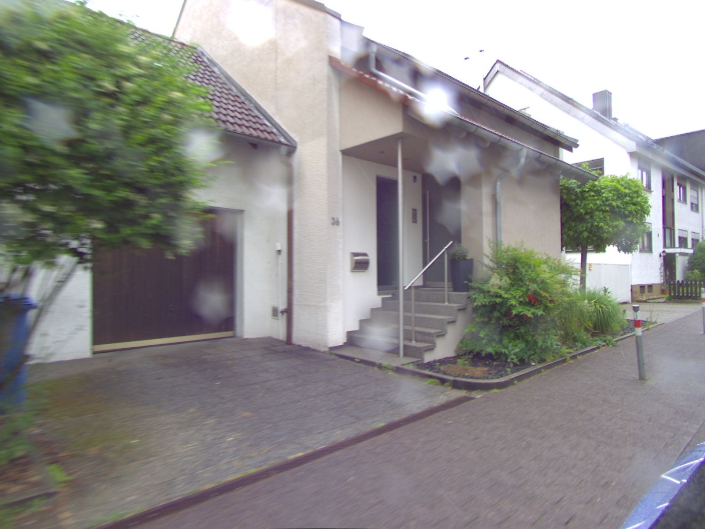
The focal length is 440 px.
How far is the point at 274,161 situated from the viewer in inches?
326

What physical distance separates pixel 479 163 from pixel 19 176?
715cm

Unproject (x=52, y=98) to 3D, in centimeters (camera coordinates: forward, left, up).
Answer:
(231, 166, 88)

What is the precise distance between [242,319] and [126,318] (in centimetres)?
203

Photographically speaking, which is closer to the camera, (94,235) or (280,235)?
(94,235)

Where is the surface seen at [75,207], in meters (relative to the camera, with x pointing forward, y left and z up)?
(2.52, 1.66, 0.33)

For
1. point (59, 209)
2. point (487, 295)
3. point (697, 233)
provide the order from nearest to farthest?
point (59, 209) < point (487, 295) < point (697, 233)

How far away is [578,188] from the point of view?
36.0ft

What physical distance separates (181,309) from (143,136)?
5086mm

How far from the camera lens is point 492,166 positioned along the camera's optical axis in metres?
8.17

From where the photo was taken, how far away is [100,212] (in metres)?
2.61

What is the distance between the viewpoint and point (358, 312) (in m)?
7.79

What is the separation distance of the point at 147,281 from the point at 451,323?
496 centimetres

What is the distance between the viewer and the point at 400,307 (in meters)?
7.99

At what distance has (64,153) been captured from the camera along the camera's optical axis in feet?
7.99

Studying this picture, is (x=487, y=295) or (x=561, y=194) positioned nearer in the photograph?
(x=487, y=295)

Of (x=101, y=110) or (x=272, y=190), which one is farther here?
(x=272, y=190)

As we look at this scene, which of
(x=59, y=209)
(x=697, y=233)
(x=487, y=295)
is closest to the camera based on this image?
(x=59, y=209)

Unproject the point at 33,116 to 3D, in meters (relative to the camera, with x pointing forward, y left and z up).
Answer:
(2.28, 1.74, 0.78)

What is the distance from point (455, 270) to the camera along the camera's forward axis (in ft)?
25.5

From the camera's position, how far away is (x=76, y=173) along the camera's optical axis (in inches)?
95.2

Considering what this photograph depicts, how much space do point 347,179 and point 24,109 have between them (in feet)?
18.3

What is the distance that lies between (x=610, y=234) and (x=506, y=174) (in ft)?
14.3
